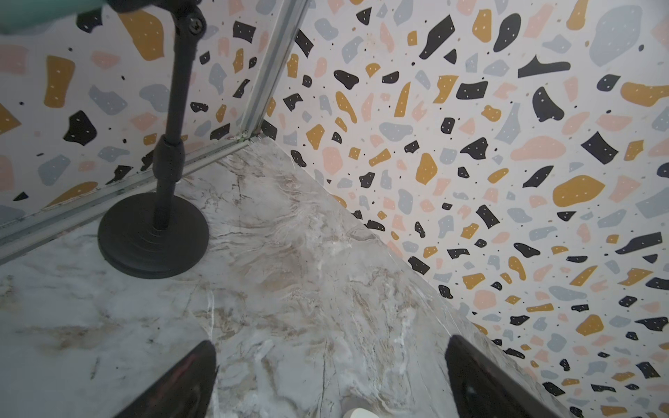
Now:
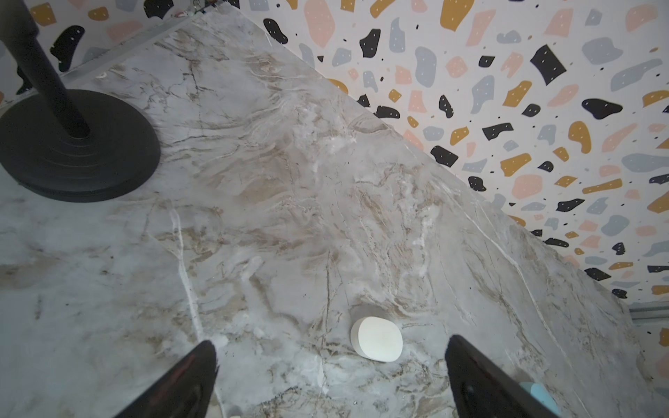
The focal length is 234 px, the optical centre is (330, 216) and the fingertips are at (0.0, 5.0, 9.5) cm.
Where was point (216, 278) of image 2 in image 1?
[235, 357]
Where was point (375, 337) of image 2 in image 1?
out of view
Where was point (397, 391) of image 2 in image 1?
out of view
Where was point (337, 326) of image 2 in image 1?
[330, 416]
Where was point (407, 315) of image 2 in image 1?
[389, 411]
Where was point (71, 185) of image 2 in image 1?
[142, 265]
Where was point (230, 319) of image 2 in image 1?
[242, 398]
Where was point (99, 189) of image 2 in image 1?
[161, 270]
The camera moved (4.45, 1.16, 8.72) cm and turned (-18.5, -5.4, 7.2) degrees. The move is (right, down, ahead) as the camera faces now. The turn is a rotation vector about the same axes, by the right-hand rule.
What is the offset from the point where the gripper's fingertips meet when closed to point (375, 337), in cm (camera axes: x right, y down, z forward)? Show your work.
Same point in image 1: out of view, so can't triangulate
Depth by eye ≈ 26.0 cm
Right of the camera ≈ 5.1 cm
Down from the camera ≈ 12.6 cm
From the fingertips = (right, down, depth) − fingertips = (5.1, 12.6, 26.0) − (0.0, 5.0, 9.5) = (5.1, 7.6, 16.5) cm
Between the fingers? no
